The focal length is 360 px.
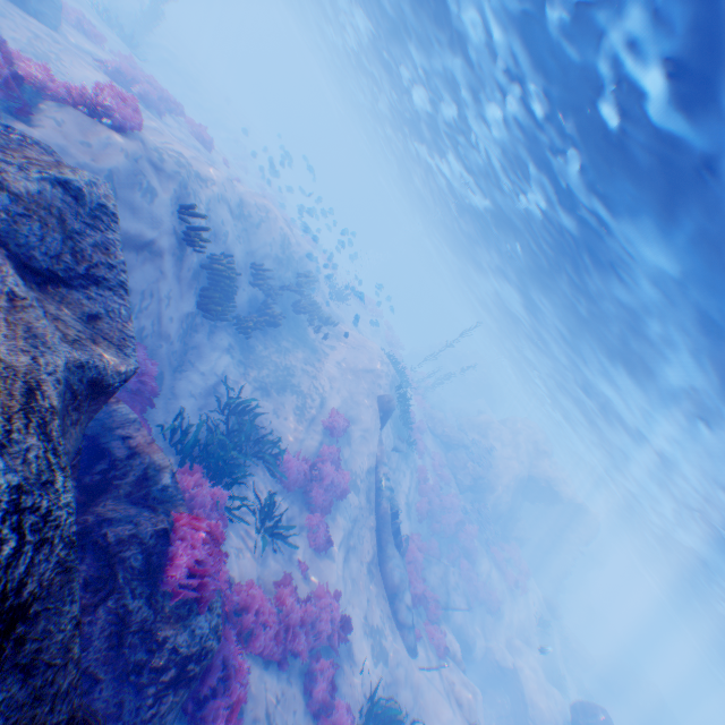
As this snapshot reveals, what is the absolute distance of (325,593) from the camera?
9641 millimetres

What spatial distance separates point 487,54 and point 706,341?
453 inches

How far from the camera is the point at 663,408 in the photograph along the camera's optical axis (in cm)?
1559

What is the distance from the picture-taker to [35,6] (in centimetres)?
1229

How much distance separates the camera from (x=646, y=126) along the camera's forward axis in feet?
26.9

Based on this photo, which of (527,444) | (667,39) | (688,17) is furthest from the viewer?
(527,444)

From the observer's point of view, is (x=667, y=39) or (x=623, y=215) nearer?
(x=667, y=39)

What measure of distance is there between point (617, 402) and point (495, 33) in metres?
18.5

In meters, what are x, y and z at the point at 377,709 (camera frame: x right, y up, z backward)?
(0.38, -8.68, -9.06)

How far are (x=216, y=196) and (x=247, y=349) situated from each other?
516 centimetres

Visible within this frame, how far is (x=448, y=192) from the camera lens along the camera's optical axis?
2761cm

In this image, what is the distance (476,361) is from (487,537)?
29439 millimetres

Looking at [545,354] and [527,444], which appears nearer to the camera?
[545,354]

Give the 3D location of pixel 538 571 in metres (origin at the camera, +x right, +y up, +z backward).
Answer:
(17.13, -20.32, -35.25)

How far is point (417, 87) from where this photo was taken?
67.1 feet

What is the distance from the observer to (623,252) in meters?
11.7

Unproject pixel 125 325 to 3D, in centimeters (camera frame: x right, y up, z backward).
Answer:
(-277, 43, -423)

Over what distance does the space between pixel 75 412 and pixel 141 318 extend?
566cm

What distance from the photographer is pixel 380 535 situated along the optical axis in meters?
14.4

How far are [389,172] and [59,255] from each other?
54426 millimetres

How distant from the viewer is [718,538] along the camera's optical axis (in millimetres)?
18375

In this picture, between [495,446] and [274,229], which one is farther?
[495,446]

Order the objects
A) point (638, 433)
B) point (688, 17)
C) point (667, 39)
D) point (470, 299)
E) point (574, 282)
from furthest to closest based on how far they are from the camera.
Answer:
point (470, 299) → point (638, 433) → point (574, 282) → point (667, 39) → point (688, 17)
